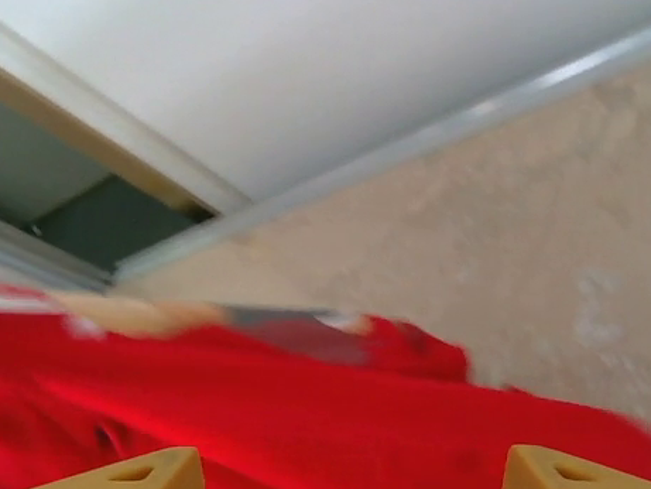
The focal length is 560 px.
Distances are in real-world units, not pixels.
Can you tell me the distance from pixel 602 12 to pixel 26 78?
25.44 inches

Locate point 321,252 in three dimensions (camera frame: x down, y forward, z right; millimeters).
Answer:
(9, 621, -4)

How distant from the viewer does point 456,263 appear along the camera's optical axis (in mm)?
493

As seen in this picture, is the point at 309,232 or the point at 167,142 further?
the point at 167,142

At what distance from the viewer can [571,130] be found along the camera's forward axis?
0.481m

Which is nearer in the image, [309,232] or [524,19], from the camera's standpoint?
[524,19]

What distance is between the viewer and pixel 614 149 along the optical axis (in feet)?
1.460

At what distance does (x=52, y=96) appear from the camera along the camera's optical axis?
2.337 ft

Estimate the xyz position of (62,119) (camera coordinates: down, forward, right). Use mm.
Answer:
(-161, 742, -340)

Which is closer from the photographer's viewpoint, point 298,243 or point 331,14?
point 331,14

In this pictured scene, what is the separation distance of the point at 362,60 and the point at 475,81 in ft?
0.421

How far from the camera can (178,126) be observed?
74.0cm

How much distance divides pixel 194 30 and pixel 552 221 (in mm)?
417

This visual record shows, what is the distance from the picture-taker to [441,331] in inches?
18.52

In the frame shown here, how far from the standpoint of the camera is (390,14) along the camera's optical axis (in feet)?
1.853

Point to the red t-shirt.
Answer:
[325, 460]

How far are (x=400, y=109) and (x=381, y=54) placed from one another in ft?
0.269

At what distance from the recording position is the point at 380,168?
24.47 inches
